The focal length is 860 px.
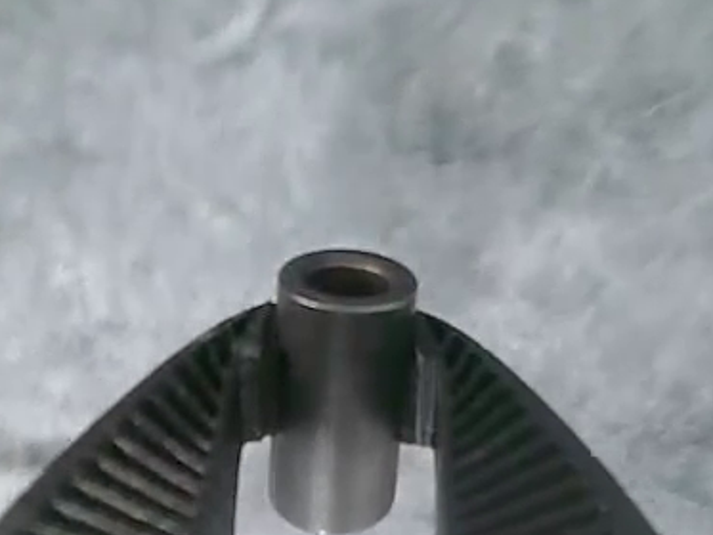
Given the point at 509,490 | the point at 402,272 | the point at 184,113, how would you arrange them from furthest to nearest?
the point at 184,113 → the point at 402,272 → the point at 509,490

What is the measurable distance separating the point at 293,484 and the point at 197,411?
23 millimetres

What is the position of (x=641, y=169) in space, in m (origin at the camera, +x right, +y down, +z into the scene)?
(0.047, -0.016, 0.138)

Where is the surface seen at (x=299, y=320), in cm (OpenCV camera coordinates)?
(-0.7, 0.7, 11.2)

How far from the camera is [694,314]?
14.5cm

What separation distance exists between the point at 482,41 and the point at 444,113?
0.043 feet

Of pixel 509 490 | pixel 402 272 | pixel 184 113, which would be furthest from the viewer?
pixel 184 113

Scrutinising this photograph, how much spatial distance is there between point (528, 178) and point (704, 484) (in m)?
0.06

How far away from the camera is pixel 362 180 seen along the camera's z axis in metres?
0.14

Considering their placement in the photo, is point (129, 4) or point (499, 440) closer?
point (499, 440)

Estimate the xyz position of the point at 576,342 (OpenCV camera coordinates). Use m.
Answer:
(0.038, 0.013, 0.149)

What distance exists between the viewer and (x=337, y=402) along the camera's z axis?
0.12 meters

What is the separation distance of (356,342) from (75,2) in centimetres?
7.3

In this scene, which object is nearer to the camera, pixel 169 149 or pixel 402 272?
pixel 402 272

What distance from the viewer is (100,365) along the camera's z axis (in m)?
0.16

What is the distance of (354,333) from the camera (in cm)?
11.1

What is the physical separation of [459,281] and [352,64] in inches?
1.62

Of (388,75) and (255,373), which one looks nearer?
(255,373)

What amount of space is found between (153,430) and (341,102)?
0.06 m

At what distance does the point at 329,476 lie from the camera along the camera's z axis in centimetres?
11.9

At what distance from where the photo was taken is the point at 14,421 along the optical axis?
164mm

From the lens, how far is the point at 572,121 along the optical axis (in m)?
0.14

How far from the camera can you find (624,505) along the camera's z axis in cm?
9.0
